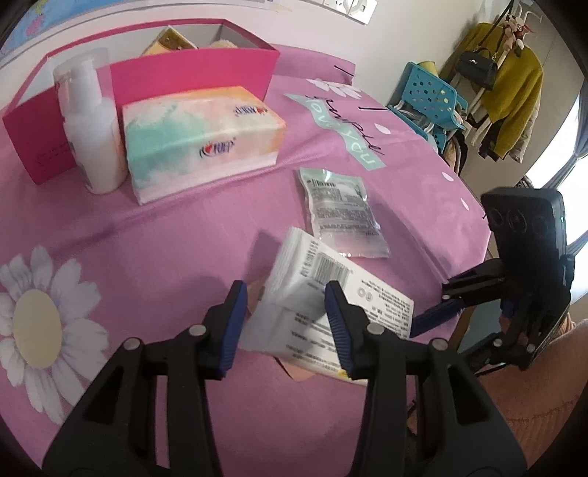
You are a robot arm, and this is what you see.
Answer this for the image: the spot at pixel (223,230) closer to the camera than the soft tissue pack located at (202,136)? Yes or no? No
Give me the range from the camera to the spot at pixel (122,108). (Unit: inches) The camera is 5.2 inches from the spot at pixel (122,108).
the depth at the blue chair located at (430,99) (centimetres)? It's roughly 58.8 centimetres from the lens.
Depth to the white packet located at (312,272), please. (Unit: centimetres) Somewhere near 13.1 centimetres.
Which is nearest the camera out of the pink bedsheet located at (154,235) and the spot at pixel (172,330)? The spot at pixel (172,330) is closest.
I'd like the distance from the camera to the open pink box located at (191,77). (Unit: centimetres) About 15.7 centimetres.
